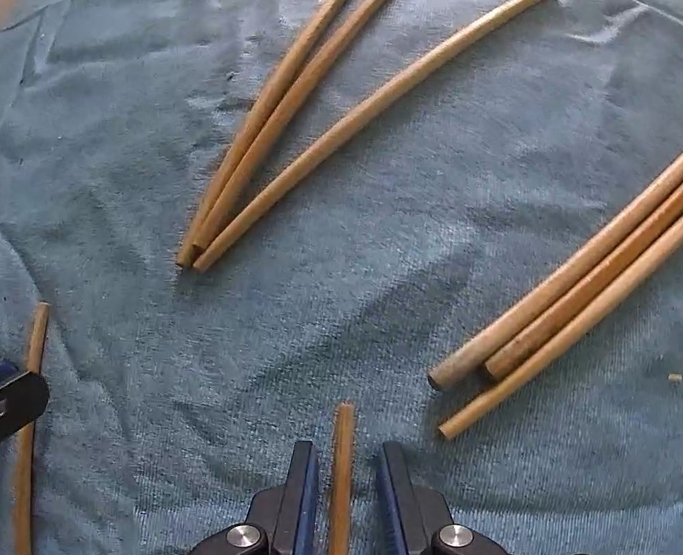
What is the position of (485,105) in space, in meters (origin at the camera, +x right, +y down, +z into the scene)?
(0.055, -0.069, 0.149)

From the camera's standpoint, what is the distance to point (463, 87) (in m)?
0.152

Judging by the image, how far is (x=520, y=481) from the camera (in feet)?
0.355

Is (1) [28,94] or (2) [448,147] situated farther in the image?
(1) [28,94]

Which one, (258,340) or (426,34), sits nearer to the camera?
(258,340)

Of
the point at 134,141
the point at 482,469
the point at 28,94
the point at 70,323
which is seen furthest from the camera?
the point at 28,94

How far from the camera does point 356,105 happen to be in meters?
0.153

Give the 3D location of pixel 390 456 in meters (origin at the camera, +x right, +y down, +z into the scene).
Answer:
(0.013, 0.047, 0.105)

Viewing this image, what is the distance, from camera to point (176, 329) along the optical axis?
0.133 metres

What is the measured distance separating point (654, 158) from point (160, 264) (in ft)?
0.656

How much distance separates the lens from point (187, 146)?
0.510 feet

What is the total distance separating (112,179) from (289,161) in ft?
0.251

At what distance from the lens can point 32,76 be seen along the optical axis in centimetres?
19.4

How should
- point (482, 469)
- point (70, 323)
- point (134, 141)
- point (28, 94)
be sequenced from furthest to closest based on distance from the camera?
1. point (28, 94)
2. point (134, 141)
3. point (70, 323)
4. point (482, 469)

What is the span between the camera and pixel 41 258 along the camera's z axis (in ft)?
0.489

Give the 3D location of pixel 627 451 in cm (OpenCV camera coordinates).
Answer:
(9.4, 5.3, 10.6)

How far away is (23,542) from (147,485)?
0.257 feet

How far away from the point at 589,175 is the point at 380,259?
88 mm

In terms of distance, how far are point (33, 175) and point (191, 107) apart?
9.0cm

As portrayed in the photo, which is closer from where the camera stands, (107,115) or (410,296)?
(410,296)

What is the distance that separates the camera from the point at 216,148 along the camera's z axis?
15.3 centimetres

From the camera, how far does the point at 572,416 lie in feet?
0.368

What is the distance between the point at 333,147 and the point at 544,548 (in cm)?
15.1
